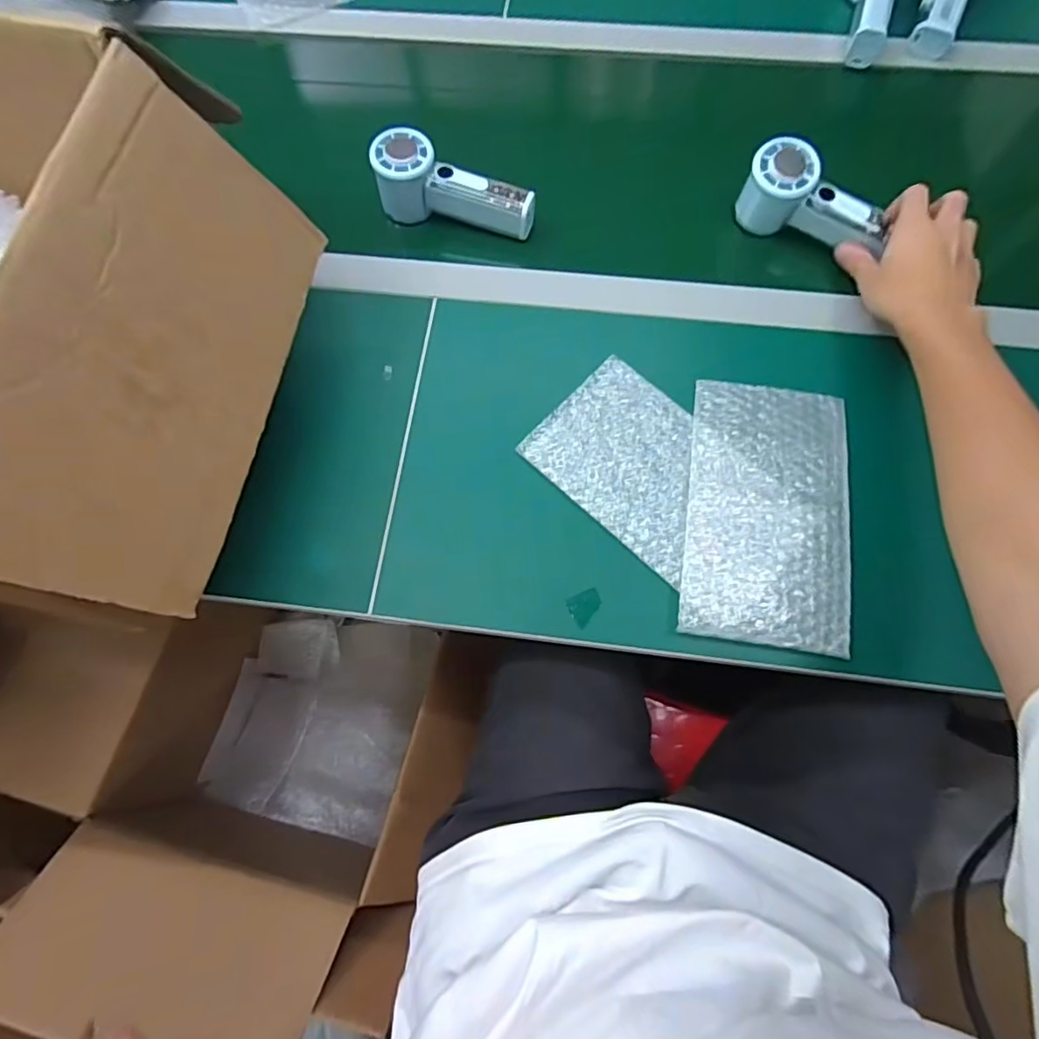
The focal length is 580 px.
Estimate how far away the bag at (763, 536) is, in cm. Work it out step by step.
Opposite edges: (783, 388), (762, 645)
Actual size ≈ 20.3 cm
Size in the image = √((783 - 762)² + (645 - 388)²) = 258 px
Distance = focal length · actual size / size in the image = 580 · 20.3 / 258 = 45.6 cm
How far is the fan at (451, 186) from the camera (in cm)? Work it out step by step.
Opposite edges: (367, 154), (528, 238)
Actual size ≈ 17.2 cm
Size in the image = √((528 - 367)² + (238 - 154)²) = 182 px
Distance = focal length · actual size / size in the image = 580 · 17.2 / 182 = 54.8 cm
